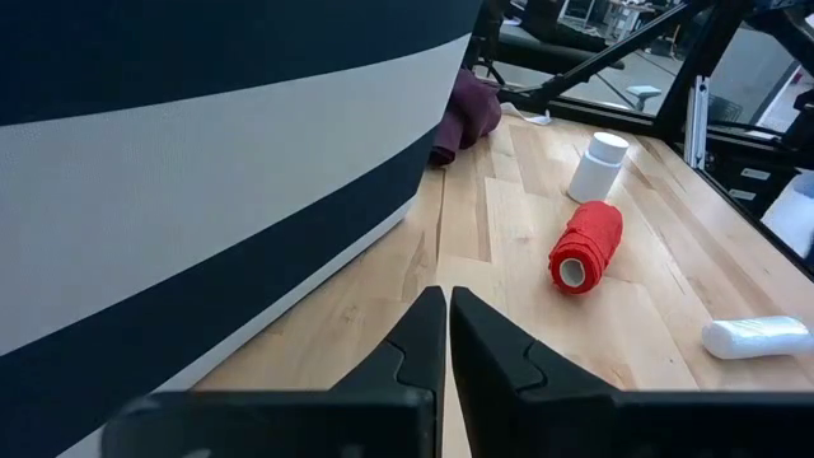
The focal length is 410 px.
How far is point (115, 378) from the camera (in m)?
0.147
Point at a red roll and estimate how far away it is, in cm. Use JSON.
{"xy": [585, 246], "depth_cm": 30.5}
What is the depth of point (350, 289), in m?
0.287
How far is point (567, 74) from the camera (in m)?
0.688
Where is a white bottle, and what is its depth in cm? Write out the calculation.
Position in the image: (598, 166)
Edges: (579, 160), (616, 178)
Span in pixels = sqrt((616 - 579)^2 + (178 - 160)^2) = 41 px
Real span: about 4.2 cm
Distance = focal length * real span / span in pixels = 410 * 4.2 / 41 = 42.0 cm
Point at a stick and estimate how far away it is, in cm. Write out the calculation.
Position in the image: (758, 336)
Edges: (756, 318), (759, 355)
Span in pixels = sqrt((759 - 756)^2 + (355 - 318)^2) = 37 px
Real span: about 2.6 cm
Distance = focal length * real span / span in pixels = 410 * 2.6 / 37 = 28.8 cm
